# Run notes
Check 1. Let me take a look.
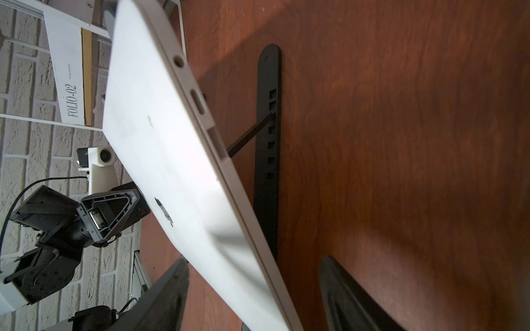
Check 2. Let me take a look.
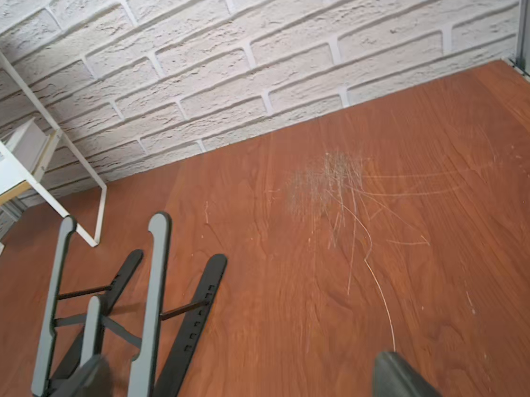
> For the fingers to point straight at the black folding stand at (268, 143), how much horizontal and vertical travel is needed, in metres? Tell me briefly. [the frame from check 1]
Approximately 0.011 m right and 0.021 m up.
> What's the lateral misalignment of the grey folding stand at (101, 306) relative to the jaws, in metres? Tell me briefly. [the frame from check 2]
About 0.173 m left.
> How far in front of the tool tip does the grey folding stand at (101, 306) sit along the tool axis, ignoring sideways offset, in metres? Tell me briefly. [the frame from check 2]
About 0.219 m, forward only.
